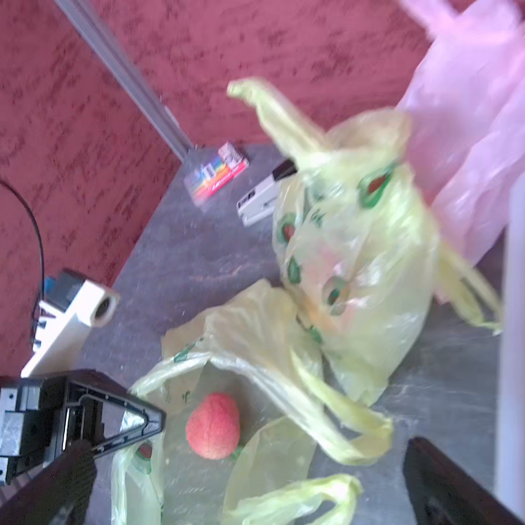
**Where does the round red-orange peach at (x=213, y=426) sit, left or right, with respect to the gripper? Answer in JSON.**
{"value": "left"}

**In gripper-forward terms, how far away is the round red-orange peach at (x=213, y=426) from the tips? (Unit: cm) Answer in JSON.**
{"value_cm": 19.5}

